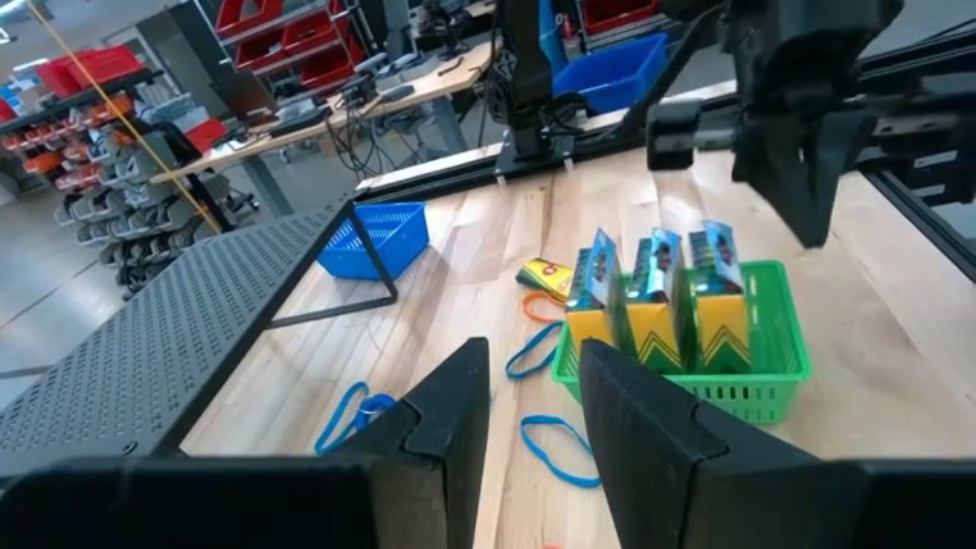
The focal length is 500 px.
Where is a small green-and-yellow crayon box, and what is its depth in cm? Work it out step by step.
Position in the image: (720, 296)
Edge pixels: (695, 299), (742, 295)
Apparent span = sqrt((742 - 695)^2 + (299 - 295)^2) = 47 px
Physical span ≈ 2.6 cm
Distance = focal length * physical span / apparent span = 500 * 2.6 / 47 = 27.7 cm
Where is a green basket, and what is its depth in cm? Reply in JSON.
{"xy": [754, 395], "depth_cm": 28.6}
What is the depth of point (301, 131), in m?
2.098
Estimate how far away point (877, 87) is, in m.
0.619
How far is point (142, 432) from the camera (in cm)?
29.6
